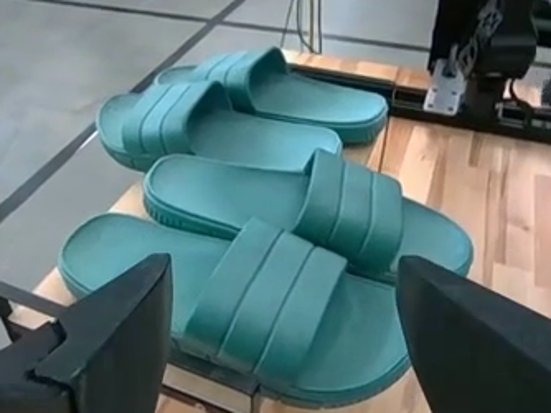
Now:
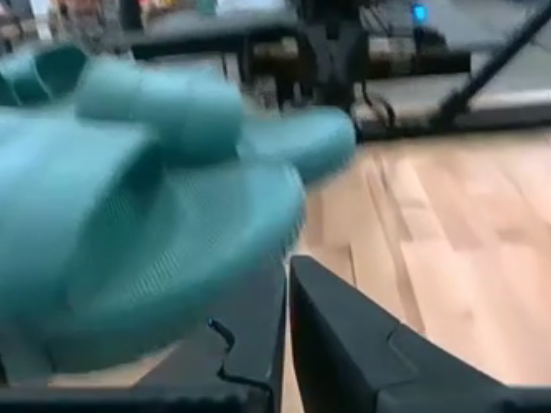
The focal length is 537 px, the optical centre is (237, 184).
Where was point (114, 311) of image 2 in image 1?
[316, 391]
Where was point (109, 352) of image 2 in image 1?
[308, 404]
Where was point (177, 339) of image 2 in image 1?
[342, 406]
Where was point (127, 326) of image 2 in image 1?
[320, 399]
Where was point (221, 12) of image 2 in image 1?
out of view
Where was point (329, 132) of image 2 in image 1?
[455, 260]
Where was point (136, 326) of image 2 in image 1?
[324, 399]
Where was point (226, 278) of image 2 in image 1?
[371, 387]
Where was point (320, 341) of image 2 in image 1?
on the gripper
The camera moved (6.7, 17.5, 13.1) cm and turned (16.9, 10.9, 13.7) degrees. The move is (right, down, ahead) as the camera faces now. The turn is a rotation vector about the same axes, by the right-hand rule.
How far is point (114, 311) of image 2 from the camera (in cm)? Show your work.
In image 1: (316, 391)
Lens distortion: small
Without the rotation = (316, 391) rotated by (-16.9, -10.9, -13.7) degrees = (293, 577)
Disparity in y = 577 - 311 = 266 px
Pixels from centre = 577 - 184 = 393 px
Depth = (focal length * move down - pixels from centre * move ahead) / disparity = (537 * 17.5 - 393 * 13.1) / 266 = (9397.5 - 5148.3) / 266 = 4249.2 / 266 = 16.0 cm
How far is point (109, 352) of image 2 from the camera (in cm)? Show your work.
In image 1: (308, 404)
Lens distortion: small
Without the rotation = (308, 404) rotated by (-16.9, -10.9, -13.7) degrees = (289, 597)
Disparity in y = 597 - 352 = 245 px
Pixels from centre = 597 - 184 = 413 px
Depth = (focal length * move down - pixels from centre * move ahead) / disparity = (537 * 17.5 - 413 * 13.1) / 245 = (9397.5 - 5410.3) / 245 = 3987.2 / 245 = 16.3 cm
